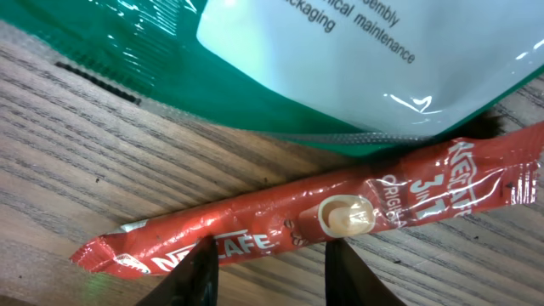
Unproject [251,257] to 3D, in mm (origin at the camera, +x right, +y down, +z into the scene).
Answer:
(-8, 37, 99)

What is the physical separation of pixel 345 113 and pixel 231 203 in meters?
0.050

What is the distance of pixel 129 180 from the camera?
99 millimetres

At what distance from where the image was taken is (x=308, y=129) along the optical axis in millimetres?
68

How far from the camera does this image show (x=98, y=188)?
102 mm

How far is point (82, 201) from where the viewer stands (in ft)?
0.351

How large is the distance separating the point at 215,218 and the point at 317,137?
0.156ft

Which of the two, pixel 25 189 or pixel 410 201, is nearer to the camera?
pixel 410 201

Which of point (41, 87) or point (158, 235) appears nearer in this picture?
point (41, 87)

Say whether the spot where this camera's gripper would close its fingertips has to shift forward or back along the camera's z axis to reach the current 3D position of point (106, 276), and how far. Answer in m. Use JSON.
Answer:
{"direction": "forward", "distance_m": 0.040}

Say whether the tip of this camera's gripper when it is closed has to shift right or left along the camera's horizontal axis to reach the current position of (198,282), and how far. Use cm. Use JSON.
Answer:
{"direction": "left", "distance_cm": 1.9}

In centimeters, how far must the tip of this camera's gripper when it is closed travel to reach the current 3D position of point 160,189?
4.5

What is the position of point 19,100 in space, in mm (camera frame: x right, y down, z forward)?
(-79, -16, 85)

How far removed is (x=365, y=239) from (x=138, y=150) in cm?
8.7

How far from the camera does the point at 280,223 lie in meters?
0.090

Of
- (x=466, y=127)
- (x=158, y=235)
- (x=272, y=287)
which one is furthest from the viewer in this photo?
(x=272, y=287)

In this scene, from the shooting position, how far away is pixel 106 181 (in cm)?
10.0

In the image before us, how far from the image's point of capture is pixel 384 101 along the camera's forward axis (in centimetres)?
6.1

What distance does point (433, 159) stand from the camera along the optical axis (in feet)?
0.235

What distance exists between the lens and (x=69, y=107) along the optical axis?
0.278 ft

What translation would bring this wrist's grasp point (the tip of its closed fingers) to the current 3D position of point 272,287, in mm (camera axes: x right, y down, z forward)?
(1, 28, 31)

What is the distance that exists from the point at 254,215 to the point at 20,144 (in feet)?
0.278

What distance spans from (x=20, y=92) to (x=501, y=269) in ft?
0.586

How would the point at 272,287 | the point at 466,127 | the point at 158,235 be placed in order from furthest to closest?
the point at 272,287 → the point at 158,235 → the point at 466,127

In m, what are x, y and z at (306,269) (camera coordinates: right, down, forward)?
(0.014, 0.049, 0.117)

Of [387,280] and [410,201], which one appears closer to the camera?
[410,201]
